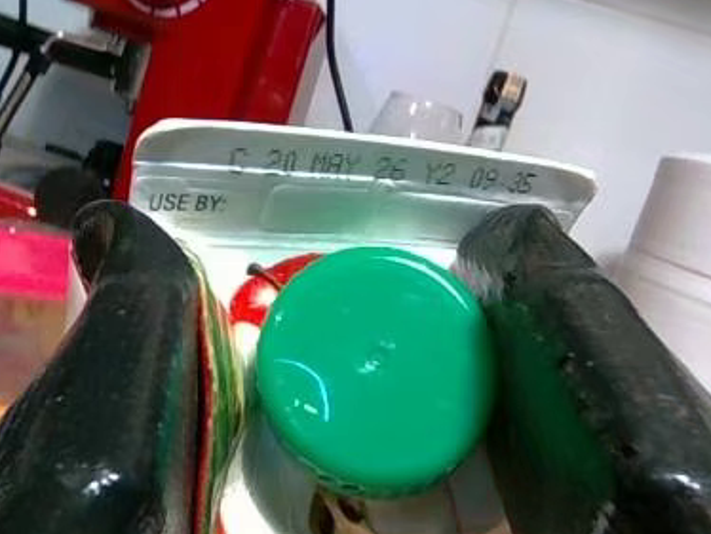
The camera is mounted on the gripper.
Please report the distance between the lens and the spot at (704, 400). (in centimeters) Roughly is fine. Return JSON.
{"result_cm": 7}

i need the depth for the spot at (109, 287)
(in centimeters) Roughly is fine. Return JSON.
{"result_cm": 8}

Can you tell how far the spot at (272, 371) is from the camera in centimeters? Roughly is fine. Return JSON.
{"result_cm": 8}

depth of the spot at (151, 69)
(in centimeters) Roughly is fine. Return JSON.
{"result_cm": 49}

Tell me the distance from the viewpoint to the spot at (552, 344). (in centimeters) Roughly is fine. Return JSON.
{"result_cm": 8}

